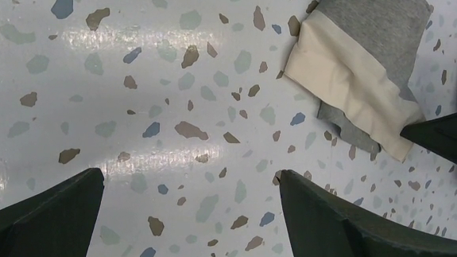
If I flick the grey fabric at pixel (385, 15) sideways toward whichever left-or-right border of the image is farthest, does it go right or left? left
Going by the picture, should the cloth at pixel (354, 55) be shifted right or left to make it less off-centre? left
